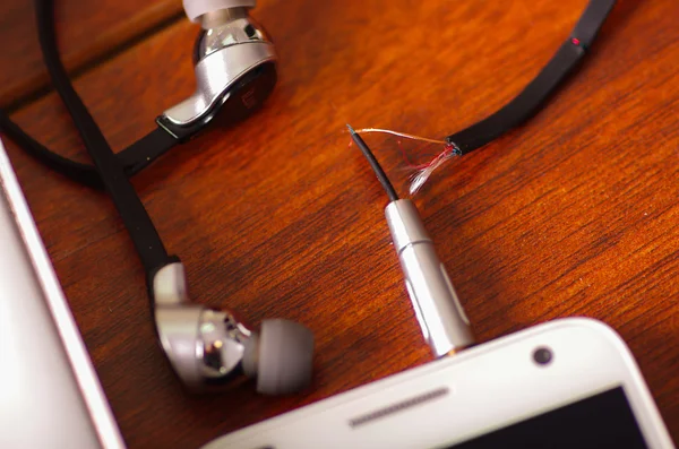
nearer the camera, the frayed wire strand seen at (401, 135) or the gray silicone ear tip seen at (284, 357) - The gray silicone ear tip.
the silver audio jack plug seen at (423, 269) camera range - 166 millimeters.
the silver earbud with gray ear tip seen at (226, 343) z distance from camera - 160 millimeters.
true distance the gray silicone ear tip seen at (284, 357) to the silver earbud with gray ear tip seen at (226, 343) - 9 millimeters.
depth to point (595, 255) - 176 millimeters.
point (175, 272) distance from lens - 169 millimeters.
